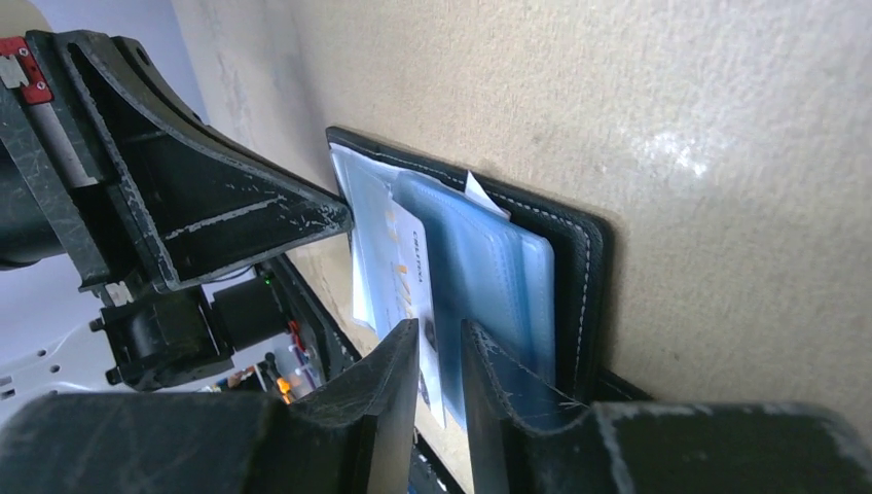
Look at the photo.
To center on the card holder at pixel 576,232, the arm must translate right.
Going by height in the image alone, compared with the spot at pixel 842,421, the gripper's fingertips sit higher.
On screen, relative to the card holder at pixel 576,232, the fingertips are lower.
